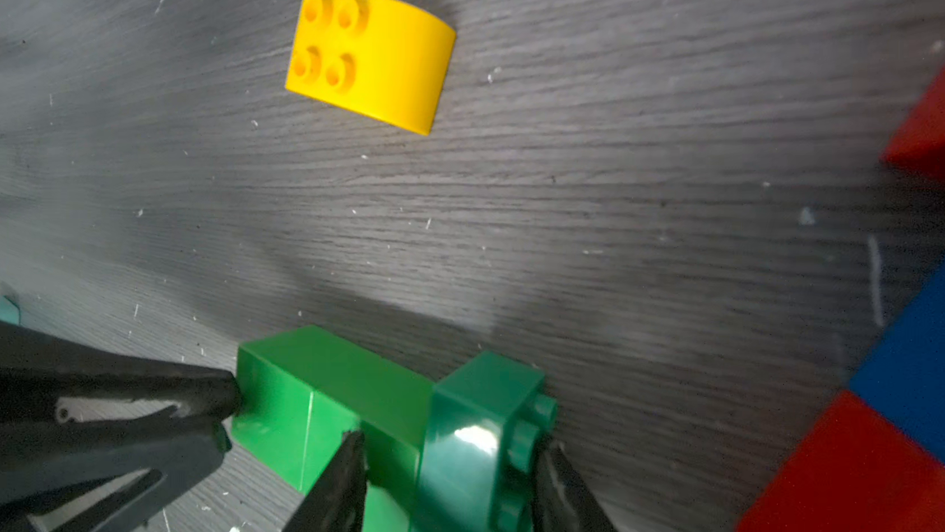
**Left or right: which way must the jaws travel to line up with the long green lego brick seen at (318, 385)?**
left

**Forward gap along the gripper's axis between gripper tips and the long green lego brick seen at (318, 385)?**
0.018 m

